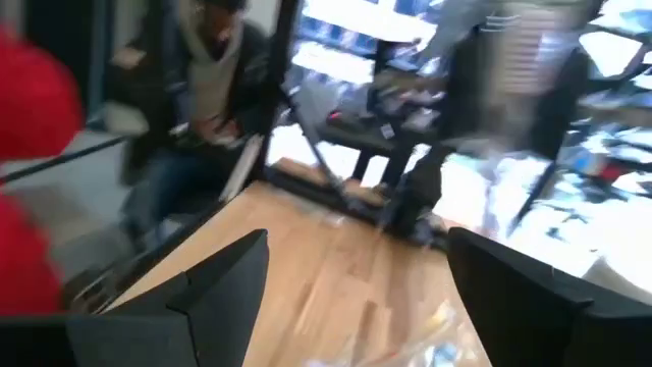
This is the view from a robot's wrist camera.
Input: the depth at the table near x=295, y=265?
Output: Depth: 56.7cm.
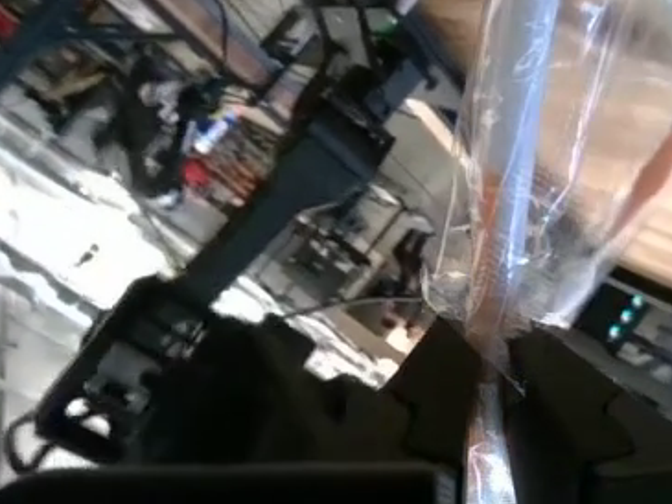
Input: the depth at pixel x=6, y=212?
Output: Depth: 346.4cm.
